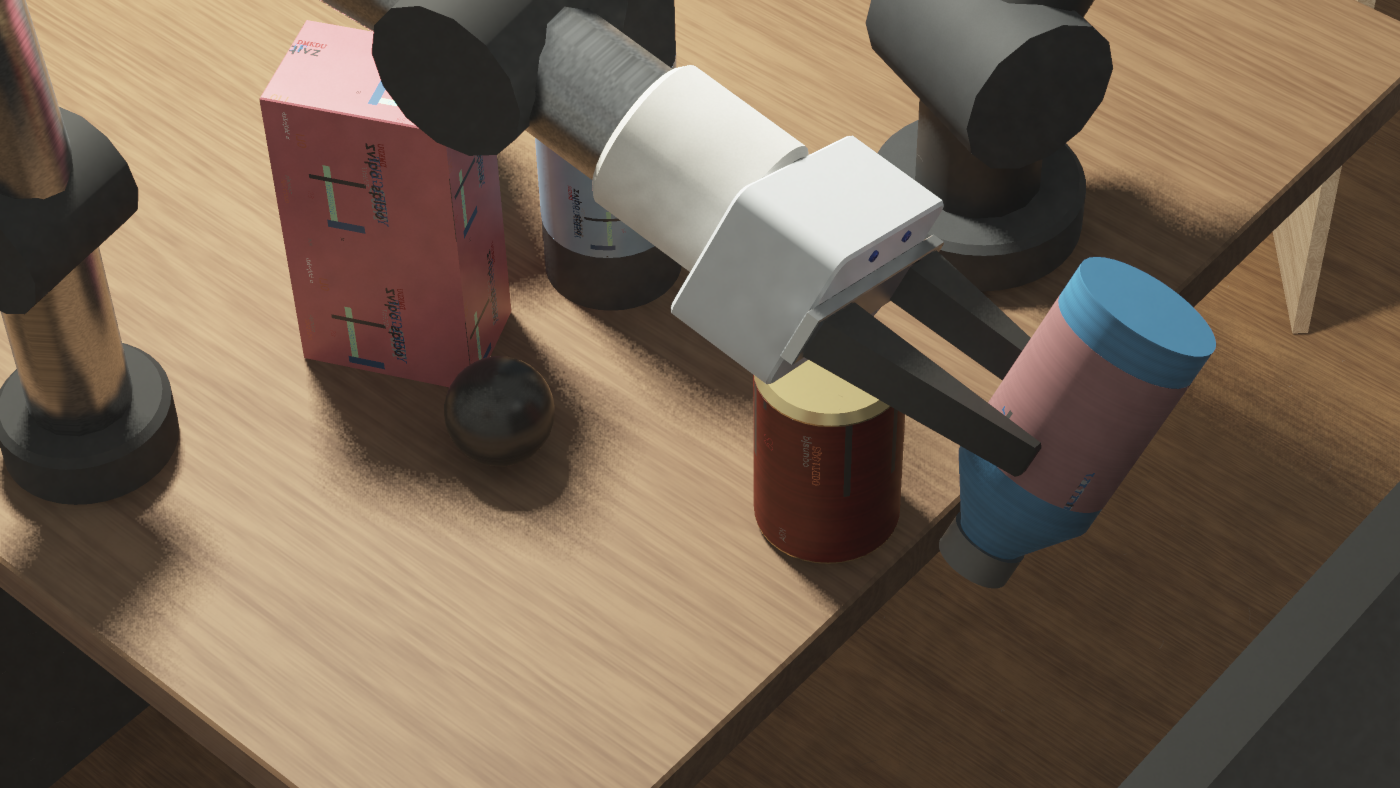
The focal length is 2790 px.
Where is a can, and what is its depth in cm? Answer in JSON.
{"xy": [825, 466], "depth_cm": 133.9}
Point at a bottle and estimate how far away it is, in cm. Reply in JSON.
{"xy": [1077, 415], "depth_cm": 100.0}
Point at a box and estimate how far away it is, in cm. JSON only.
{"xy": [380, 219], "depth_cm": 140.4}
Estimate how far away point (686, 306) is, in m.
1.024
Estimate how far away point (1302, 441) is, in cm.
244.0
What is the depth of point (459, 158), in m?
1.377
